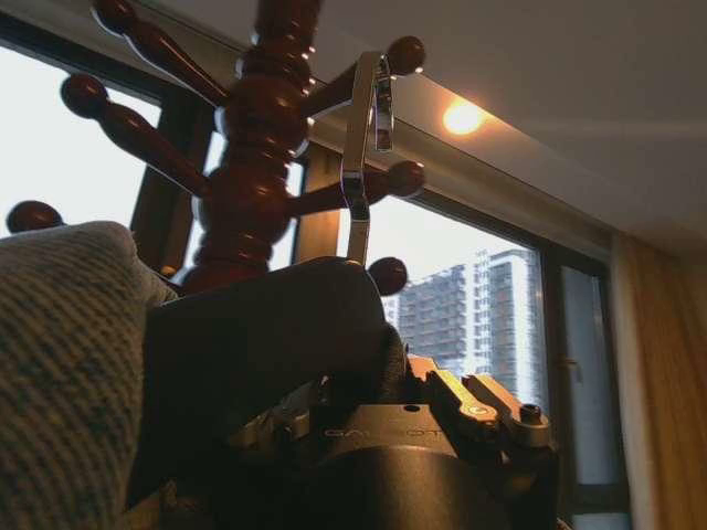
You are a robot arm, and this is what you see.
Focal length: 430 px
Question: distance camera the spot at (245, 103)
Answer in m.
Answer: Close to 0.36 meters.

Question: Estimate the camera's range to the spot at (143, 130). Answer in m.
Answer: Approximately 0.30 meters.

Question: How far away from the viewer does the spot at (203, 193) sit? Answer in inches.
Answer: About 13 inches from the camera.

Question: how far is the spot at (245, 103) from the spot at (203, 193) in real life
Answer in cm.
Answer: It comes to 8 centimeters.

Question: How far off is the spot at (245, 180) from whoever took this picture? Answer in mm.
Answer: Roughly 341 millimeters from the viewpoint.

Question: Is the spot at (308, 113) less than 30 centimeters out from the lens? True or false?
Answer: False

